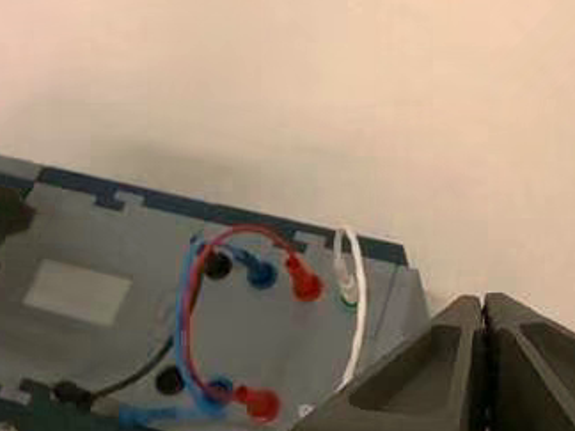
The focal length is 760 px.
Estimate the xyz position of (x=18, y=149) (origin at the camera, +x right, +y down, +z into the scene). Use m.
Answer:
(-0.175, -0.045, 0.552)

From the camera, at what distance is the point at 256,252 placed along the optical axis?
0.38 m

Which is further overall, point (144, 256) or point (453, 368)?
point (144, 256)

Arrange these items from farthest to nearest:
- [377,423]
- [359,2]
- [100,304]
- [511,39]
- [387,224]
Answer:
[359,2] → [511,39] → [387,224] → [100,304] → [377,423]

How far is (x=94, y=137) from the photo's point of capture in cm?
54.2

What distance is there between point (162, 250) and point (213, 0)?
0.25 metres

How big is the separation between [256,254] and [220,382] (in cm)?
6.2

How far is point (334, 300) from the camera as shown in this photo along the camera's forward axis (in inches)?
13.96

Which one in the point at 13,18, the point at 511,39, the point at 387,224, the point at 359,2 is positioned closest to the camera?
the point at 387,224

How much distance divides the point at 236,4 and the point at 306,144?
0.450 ft

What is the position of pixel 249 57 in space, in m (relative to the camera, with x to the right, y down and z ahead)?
(-0.024, -0.111, 0.541)

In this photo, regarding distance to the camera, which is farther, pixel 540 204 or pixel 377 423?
pixel 540 204

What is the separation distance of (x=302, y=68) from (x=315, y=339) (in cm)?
23.8

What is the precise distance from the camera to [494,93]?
0.48 metres

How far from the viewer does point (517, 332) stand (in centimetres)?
11.3

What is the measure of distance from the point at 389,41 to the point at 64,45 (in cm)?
23.8

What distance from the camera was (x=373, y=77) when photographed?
509 millimetres

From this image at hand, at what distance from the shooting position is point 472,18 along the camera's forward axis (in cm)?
51.1

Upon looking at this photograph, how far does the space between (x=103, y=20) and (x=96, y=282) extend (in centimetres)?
26.9

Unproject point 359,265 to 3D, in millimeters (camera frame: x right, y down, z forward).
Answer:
(34, 23, 352)

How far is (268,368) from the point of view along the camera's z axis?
348 millimetres

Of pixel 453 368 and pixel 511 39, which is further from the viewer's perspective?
pixel 511 39

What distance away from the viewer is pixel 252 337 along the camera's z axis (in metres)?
0.36
